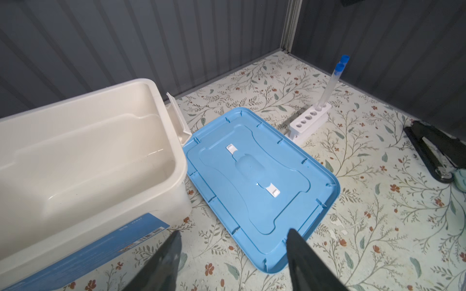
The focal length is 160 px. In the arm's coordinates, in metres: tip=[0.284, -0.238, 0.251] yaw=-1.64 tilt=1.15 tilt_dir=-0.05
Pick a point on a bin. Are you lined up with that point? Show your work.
Bin: at (173, 141)
Where the gripper would land if lowered vertically: (237, 271)
Offset right in the picture ~ -0.081 m
Offset up in the picture ~ 0.127 m
Picture right, in the arm's axes = (cos(yaw), sin(yaw)) = (cos(-1.64), sin(-1.64)) = (-0.069, -0.998)
Picture up, in the arm's axes = (-sin(yaw), cos(yaw)) = (0.998, -0.069)
Move = offset right * picture right + offset up * picture up = -0.081 * (-0.069, -0.998) + 0.127 * (0.998, -0.069) = (0.132, 0.072) m
Goal = tip + move = (0.284, -0.238) + (0.132, 0.072) = (0.416, -0.166) m
Length of the move = sqrt(0.132**2 + 0.072**2) = 0.150 m
Lined up (within 0.02 m)? 0.150 >= 0.02, so no
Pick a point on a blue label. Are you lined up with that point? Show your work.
Blue label: at (95, 254)
Where the gripper would land if lowered vertically: (237, 271)
Offset right in the picture ~ -0.200 m
Offset up in the picture ~ 0.016 m
Picture right, in the arm's axes = (cos(yaw), sin(yaw)) = (cos(-1.64), sin(-1.64)) = (-0.069, -0.998)
Picture up, in the arm's axes = (-sin(yaw), cos(yaw)) = (0.998, -0.069)
Move = offset right * picture right + offset up * picture up = -0.200 * (-0.069, -0.998) + 0.016 * (0.998, -0.069) = (0.030, 0.198) m
Goal = tip + move = (0.284, -0.238) + (0.030, 0.198) = (0.314, -0.040) m
Length of the move = sqrt(0.030**2 + 0.198**2) = 0.200 m
Lined up (within 0.02 m)? 0.200 >= 0.02, so no
